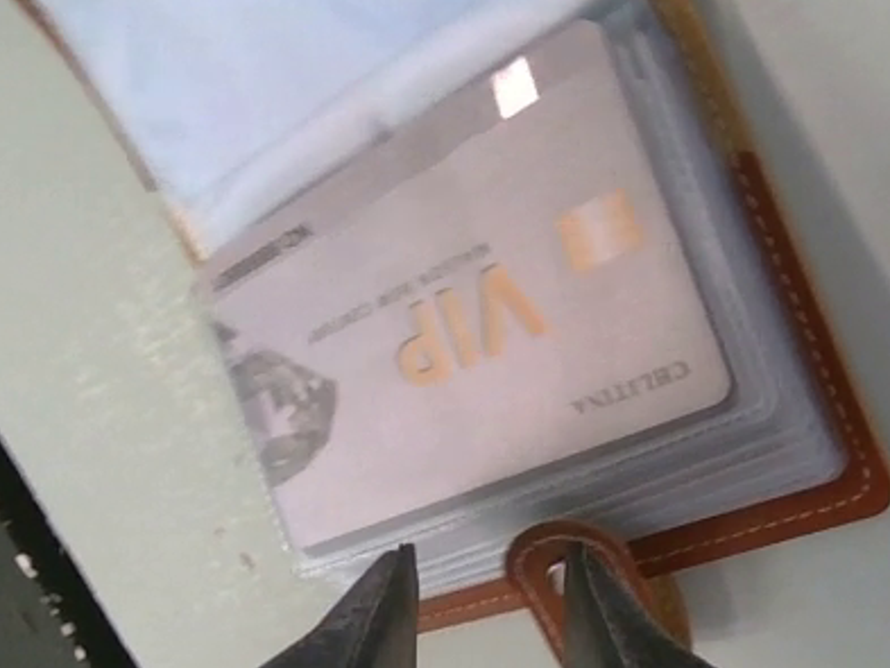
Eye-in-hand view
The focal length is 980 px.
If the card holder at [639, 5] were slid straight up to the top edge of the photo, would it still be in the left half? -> No
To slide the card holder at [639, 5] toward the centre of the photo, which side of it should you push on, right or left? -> Right
